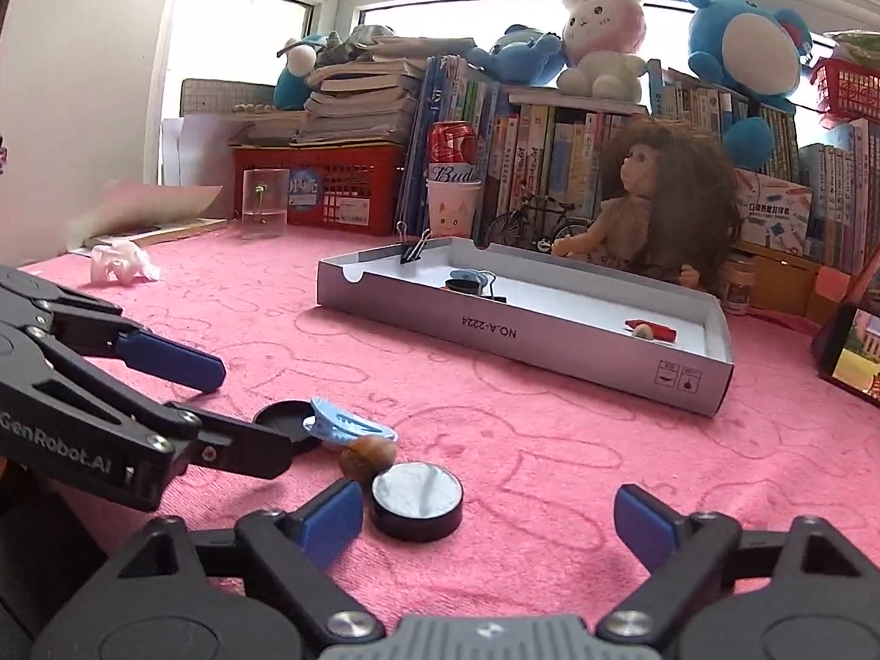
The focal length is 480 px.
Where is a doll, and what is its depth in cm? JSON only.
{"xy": [670, 220], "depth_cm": 49.1}
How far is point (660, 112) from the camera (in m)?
0.584
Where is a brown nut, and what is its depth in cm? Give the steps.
Location: (367, 457)
Endpoints: (353, 440), (379, 473)
Span in the image = √((379 - 353)² + (473 - 440)²) = 42 px
Actual span ≈ 1.6 cm
Depth = focal length × actual span / span in the image = 480 × 1.6 / 42 = 18.3 cm
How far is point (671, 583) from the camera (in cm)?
6.7
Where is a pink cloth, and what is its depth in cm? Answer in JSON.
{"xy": [542, 449], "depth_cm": 21.9}
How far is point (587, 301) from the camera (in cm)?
47.4
